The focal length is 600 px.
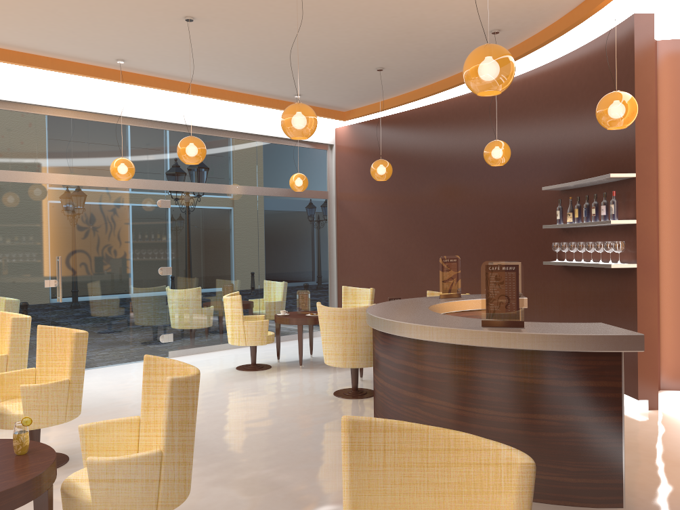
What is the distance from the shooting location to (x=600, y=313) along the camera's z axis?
642 centimetres

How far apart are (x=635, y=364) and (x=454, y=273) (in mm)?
1933

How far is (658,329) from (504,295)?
3715 millimetres

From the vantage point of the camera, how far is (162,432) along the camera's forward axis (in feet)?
9.33

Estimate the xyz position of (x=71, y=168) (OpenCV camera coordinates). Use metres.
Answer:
(-3.59, -1.15, 8.02)

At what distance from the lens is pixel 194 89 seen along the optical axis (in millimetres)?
8643

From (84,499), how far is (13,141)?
20.2ft

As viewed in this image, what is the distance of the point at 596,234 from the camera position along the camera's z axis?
647 cm

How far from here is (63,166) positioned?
7.95 meters

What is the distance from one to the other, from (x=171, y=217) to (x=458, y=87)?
462 centimetres

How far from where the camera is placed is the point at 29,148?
7.67 metres

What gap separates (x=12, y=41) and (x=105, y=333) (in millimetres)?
3855

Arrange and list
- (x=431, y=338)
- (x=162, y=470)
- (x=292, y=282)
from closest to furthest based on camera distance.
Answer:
1. (x=162, y=470)
2. (x=431, y=338)
3. (x=292, y=282)

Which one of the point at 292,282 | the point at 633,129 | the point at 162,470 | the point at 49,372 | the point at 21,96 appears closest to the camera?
the point at 162,470

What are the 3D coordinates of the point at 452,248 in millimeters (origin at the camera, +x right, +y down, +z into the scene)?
(1673, -101, 8970)

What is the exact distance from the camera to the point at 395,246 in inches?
392

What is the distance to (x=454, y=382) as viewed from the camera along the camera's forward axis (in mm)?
3815

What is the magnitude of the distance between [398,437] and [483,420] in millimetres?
1759

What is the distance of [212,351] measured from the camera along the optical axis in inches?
371

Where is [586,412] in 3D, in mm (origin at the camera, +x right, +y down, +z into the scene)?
(1425, 911, 3473)

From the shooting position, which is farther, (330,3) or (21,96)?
(21,96)

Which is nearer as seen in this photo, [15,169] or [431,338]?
[431,338]
